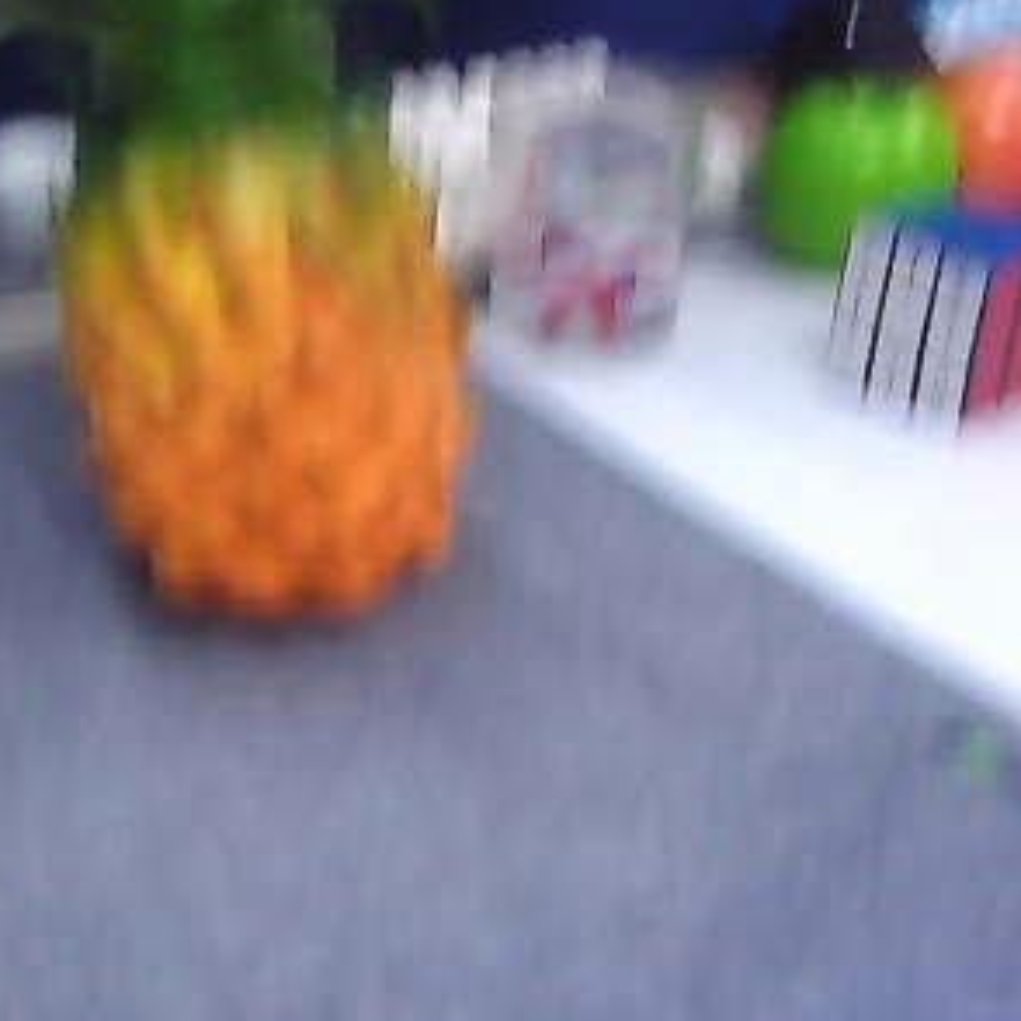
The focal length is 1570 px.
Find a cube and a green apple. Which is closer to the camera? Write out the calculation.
Cube: at (963, 300), depth ≈ 51.8 cm
Green apple: at (862, 144), depth ≈ 63.2 cm
Depths: 51.8 < 63.2
Closer: cube
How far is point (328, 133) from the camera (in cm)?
35.8
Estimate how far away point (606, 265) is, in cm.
58.9
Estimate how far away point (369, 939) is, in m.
0.291
